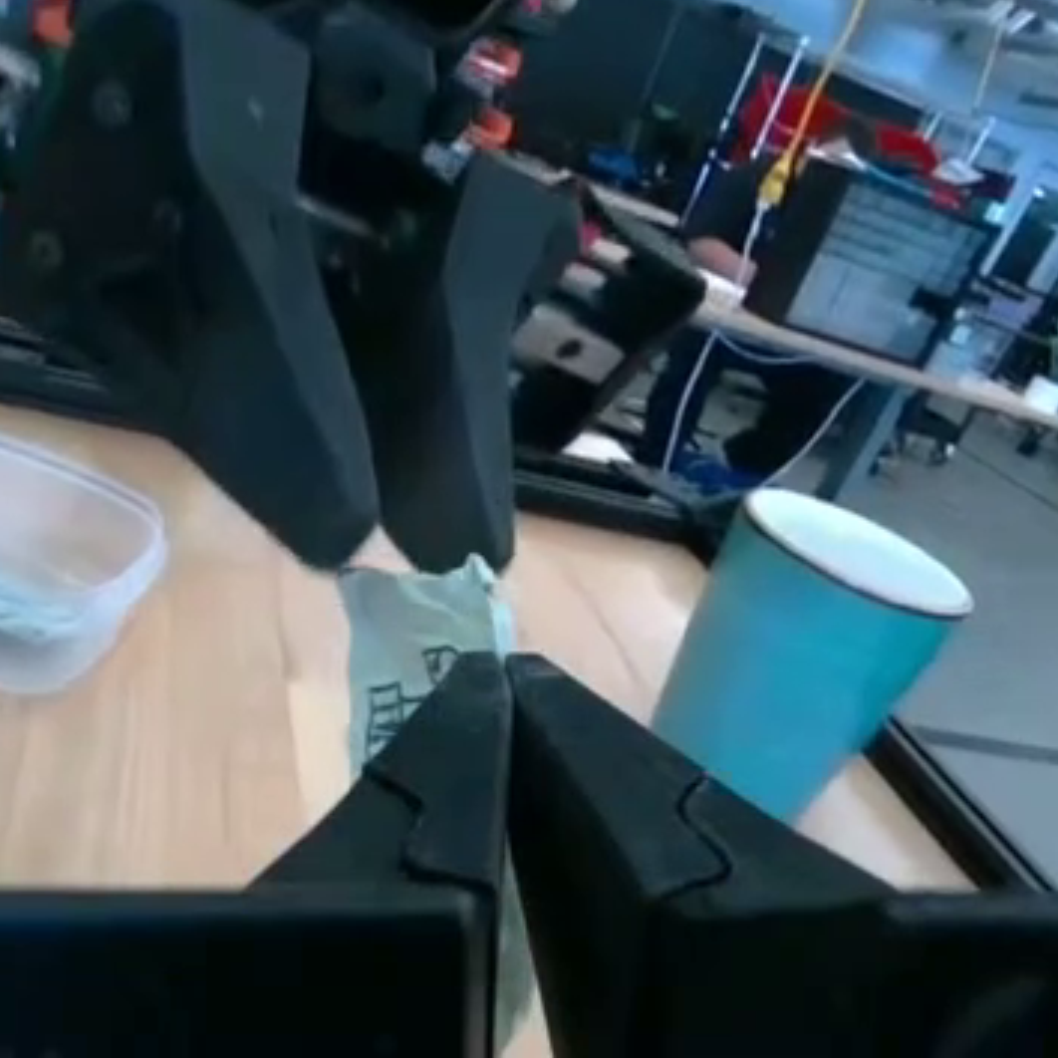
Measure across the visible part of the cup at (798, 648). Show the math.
True size: about 8.5 cm
Opposite edges: (710, 583), (888, 714)
Apparent size = sqrt((888 - 710)^2 + (714 - 583)^2) = 221 px
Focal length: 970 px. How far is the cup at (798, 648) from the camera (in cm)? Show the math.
Distance = focal length * true size / apparent size = 970 * 8.5 / 221 = 37.3 cm
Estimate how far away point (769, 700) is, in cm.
38.3
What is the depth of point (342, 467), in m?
0.124
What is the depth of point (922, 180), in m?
2.218
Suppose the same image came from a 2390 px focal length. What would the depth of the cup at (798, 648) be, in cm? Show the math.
Distance = focal length * true size / apparent size = 2390 * 8.5 / 221 = 91.9 cm
